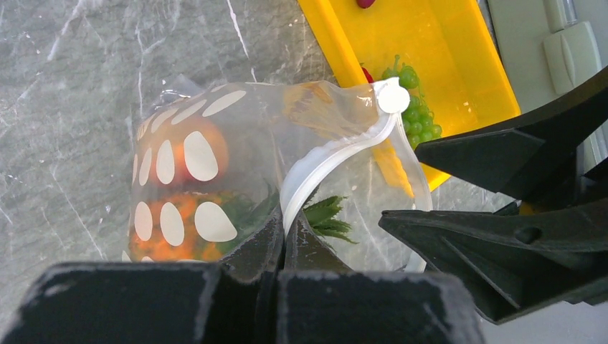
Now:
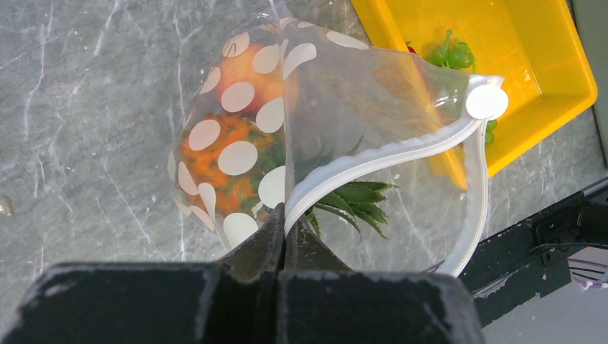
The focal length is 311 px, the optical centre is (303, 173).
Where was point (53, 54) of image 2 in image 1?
[1, 55]
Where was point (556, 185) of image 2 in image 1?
[493, 196]
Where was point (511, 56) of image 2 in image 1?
[451, 81]
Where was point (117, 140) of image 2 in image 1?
[70, 148]
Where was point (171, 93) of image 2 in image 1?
[131, 102]
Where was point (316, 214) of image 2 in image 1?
hidden
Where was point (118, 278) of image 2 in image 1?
on the gripper
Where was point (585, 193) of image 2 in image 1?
[517, 203]
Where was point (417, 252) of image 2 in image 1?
[375, 260]
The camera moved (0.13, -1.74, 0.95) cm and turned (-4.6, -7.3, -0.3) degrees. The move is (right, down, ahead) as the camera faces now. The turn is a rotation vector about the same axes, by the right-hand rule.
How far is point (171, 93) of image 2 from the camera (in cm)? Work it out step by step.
Match in image 1: (131, 102)
Lens distortion: small
Corrected for the turn = (131, 102) rotated by (4.6, 7.3, 0.3) degrees = (177, 79)
Parallax in y = 79 - 93 = -14 px
Pixels from centre = 79 - 173 = -94 px
Depth = (focal length × move down - pixels from centre × move ahead) / parallax = (311 × (-1.74) - (-94) × 0.95) / (-14) = (-541.14 - (-89.3)) / (-14) = -451.84 / (-14) = 32.3 cm
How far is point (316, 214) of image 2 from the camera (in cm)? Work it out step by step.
Match in image 1: hidden, so can't triangulate
Depth by eye ≈ 36.9 cm
